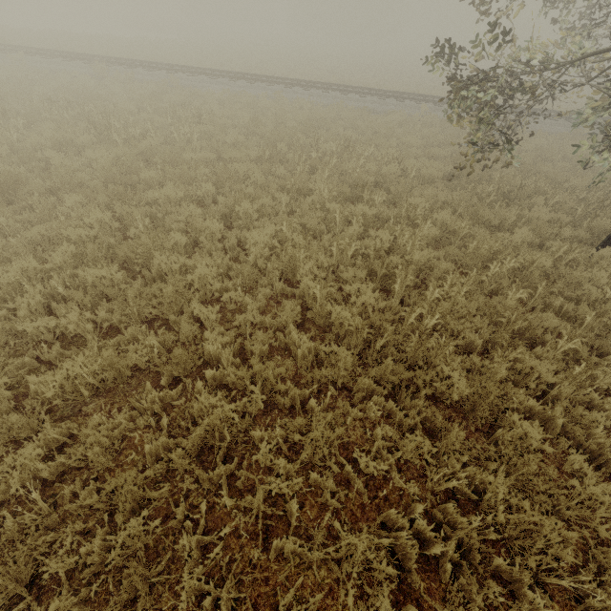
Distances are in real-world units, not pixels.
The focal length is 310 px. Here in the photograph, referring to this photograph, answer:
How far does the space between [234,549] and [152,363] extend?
262cm

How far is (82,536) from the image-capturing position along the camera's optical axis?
2998 mm

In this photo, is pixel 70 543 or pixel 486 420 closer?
pixel 70 543

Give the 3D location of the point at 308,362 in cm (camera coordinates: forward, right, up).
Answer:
(457, 5, -85)

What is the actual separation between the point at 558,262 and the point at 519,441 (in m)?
5.20

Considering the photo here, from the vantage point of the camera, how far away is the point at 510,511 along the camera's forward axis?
3.21m

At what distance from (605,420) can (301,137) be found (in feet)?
35.2

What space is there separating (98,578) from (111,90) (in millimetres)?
19741

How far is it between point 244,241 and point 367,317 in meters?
3.52

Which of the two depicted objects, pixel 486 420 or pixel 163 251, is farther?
pixel 163 251

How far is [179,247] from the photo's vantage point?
19.3 feet

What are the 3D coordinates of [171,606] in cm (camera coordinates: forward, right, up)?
(270, -119, -266)

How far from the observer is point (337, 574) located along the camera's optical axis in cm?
279

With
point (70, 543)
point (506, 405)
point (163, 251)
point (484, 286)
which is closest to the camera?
point (70, 543)

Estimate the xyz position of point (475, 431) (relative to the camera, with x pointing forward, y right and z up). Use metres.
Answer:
(4.14, 2.31, -1.70)

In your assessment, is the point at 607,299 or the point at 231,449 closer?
the point at 231,449

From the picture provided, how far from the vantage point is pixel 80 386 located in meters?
3.63

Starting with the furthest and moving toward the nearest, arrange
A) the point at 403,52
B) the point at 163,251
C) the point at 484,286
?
the point at 403,52, the point at 484,286, the point at 163,251

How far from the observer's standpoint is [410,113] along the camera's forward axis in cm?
1619

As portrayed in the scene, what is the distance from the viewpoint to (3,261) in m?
5.66

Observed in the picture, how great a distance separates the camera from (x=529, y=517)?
3012 millimetres

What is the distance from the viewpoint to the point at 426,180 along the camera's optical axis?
994 centimetres

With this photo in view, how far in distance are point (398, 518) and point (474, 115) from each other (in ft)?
28.3
